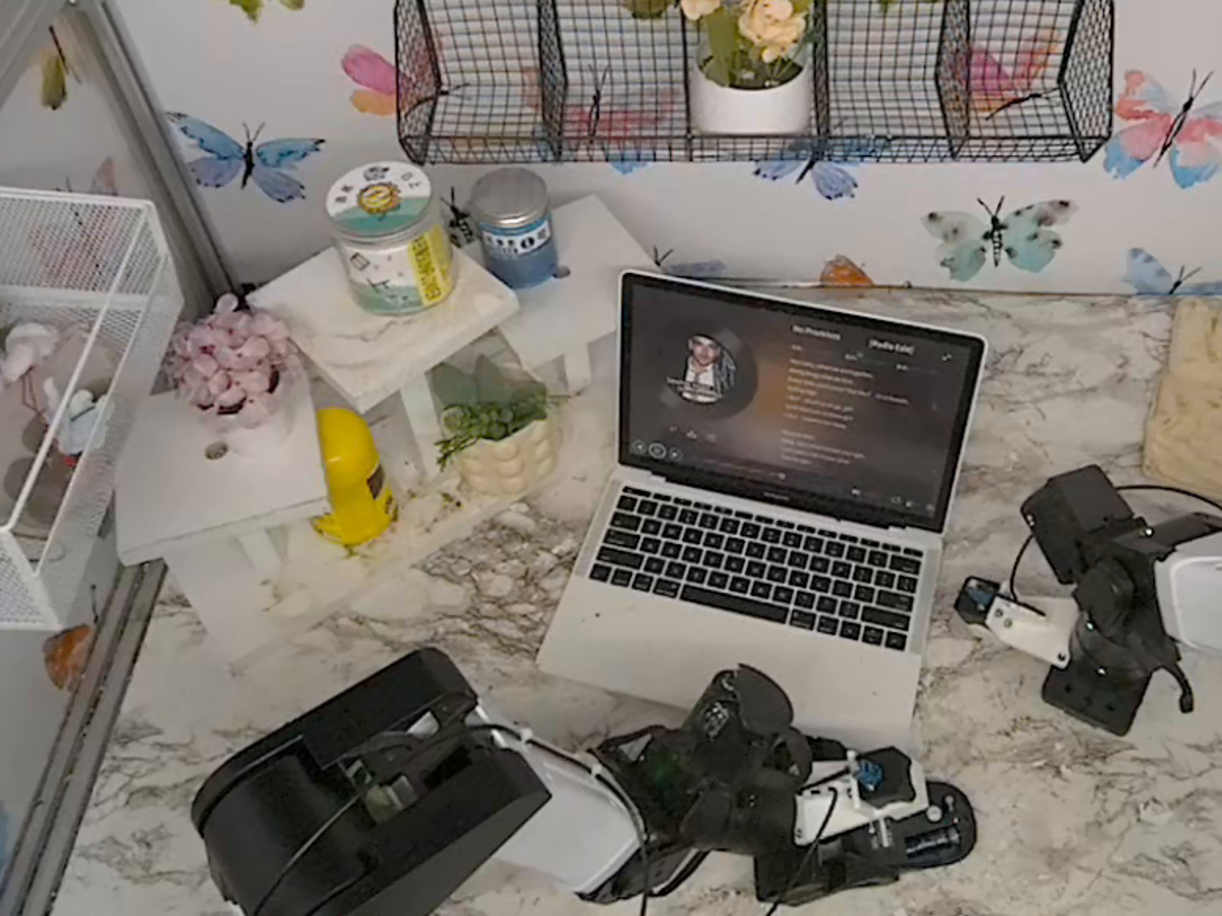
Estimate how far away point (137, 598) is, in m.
1.061
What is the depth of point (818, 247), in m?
1.234
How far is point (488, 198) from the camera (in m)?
0.988
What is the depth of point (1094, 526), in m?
0.783
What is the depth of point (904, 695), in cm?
94.7
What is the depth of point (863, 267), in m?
1.252
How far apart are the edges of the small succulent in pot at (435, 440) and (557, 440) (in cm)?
10.5
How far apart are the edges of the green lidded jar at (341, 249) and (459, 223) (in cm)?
8.5
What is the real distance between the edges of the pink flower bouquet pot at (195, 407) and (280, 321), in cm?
8.2
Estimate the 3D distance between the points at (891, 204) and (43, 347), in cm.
77.4
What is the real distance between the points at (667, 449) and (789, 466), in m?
0.112
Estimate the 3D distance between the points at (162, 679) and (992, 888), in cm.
67.6
